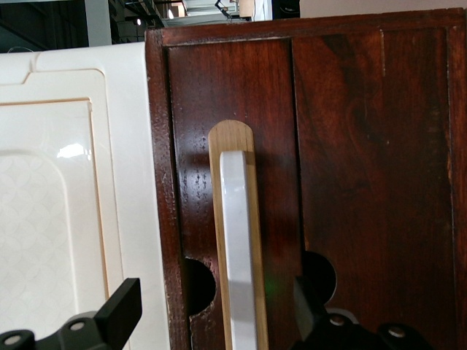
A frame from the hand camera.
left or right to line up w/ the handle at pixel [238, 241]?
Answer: right
